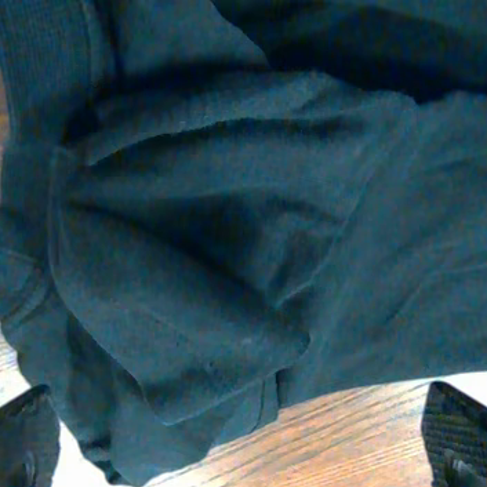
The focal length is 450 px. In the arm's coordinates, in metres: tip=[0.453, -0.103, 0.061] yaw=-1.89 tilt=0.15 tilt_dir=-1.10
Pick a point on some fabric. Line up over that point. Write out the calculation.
Fabric: pixel (342, 192)
Where the gripper would land: (221, 278)
Error right in the image ≈ 0.040 m
Error up in the image ≈ 0.032 m
Image right, in the arm's axes = (cos(yaw), sin(yaw)) = (cos(-1.89), sin(-1.89)) = (-0.314, -0.949)
Image up, in the arm's axes = (-sin(yaw), cos(yaw)) = (0.949, -0.314)
Move = error right × image right + error up × image up = 0.040 × (-0.314, -0.949) + 0.032 × (0.949, -0.314) = (0.018, -0.048) m
Target = tip + move = (0.453, -0.103) + (0.018, -0.048) = (0.471, -0.151) m
Distance to move = √(0.018² + (-0.048)²) = 0.051 m
Lined up before moving (within 0.02 m)? 0.051 ≥ 0.02, so no
